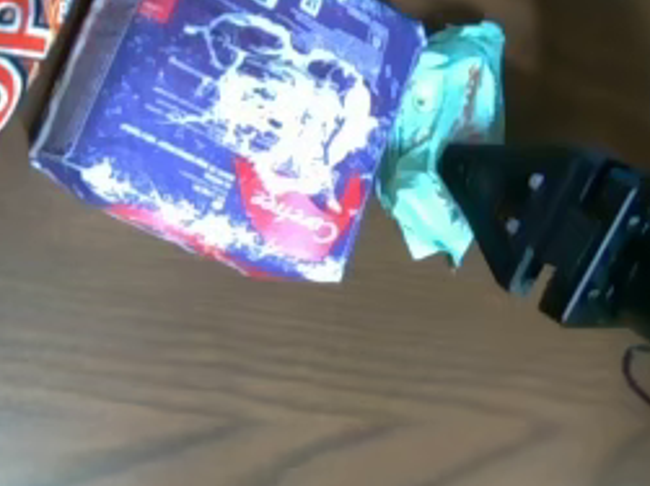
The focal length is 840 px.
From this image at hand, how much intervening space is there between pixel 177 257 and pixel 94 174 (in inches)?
3.22

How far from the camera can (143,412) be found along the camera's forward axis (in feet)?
1.203

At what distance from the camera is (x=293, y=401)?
0.404m

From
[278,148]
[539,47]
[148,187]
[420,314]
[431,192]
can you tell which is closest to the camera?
[148,187]

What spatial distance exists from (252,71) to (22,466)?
18.7cm

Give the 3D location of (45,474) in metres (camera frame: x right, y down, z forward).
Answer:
(-0.117, 0.097, 0.347)

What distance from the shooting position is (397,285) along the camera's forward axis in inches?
16.89

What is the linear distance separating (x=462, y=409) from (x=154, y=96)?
248 millimetres

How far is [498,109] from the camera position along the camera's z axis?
16.01 inches

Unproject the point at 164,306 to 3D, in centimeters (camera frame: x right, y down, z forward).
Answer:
(-7.1, 2.8, 36.9)

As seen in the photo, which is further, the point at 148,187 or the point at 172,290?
the point at 172,290

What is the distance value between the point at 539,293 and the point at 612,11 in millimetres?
170

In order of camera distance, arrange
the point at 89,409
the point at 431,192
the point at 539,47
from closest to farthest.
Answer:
1. the point at 89,409
2. the point at 431,192
3. the point at 539,47

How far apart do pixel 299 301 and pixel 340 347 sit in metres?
0.034

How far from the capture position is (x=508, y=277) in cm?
35.0

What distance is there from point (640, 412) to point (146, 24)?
0.387m

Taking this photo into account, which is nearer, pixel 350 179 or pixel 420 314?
pixel 350 179

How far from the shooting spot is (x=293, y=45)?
1.075 feet

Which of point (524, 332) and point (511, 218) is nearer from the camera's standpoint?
point (511, 218)

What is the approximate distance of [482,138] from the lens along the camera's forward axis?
401 mm

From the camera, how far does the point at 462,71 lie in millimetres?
390

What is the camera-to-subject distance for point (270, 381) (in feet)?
1.301

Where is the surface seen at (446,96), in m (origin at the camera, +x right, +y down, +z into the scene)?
(0.055, -0.067, 0.390)
